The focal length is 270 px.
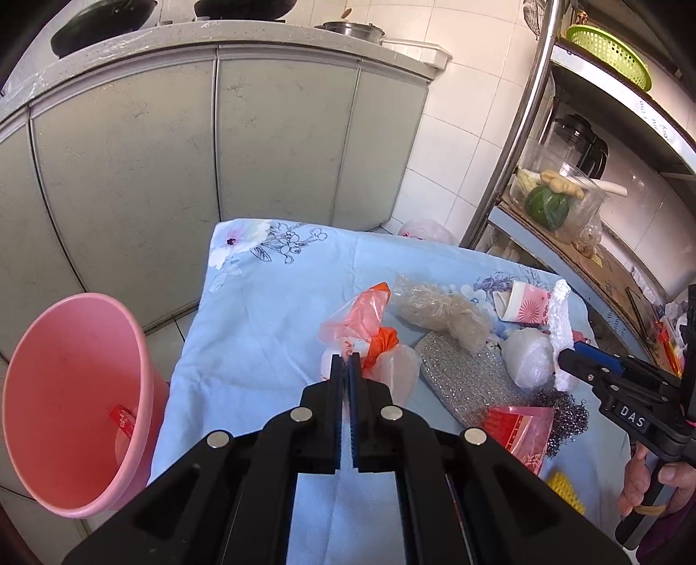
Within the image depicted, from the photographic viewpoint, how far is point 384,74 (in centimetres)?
59.8

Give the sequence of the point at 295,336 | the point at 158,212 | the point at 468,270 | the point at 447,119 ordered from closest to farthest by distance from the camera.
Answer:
the point at 295,336 < the point at 468,270 < the point at 158,212 < the point at 447,119

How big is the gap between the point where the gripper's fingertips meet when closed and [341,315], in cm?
3.1

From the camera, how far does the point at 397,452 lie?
0.217 ft

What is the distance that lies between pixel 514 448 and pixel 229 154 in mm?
672

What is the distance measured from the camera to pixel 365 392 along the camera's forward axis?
9.3cm

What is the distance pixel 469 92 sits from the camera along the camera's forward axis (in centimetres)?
66.0

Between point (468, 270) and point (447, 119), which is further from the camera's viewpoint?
point (447, 119)

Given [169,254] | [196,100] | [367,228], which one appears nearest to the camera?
[196,100]

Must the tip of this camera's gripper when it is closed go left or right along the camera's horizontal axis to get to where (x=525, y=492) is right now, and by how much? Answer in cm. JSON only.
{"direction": "right", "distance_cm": 4.5}

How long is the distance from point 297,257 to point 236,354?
0.13 meters

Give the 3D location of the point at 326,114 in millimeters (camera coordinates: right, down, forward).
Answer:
(-54, -483, 598)

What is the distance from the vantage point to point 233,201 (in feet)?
1.97

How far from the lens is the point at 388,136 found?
0.81 metres

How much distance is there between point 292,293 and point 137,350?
15.5 cm

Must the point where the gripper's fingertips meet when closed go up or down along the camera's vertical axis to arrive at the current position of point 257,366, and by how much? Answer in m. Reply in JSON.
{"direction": "down", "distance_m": 0.020}

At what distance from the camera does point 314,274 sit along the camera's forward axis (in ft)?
0.89

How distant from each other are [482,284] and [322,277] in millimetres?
199

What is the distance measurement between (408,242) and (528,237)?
1.022ft

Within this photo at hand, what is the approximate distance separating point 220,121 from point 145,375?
52.2 cm

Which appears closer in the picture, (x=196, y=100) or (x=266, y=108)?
(x=196, y=100)

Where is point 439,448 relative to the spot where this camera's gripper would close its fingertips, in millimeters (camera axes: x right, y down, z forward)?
(25, 7, -70)

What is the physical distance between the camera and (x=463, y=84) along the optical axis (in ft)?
2.15

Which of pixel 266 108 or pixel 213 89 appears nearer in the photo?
pixel 213 89

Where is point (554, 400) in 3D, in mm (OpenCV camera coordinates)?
(191, 96, 176)

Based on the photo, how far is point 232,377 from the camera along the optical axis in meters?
0.18

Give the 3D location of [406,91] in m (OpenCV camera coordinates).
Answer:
(0.207, -0.697, 0.706)
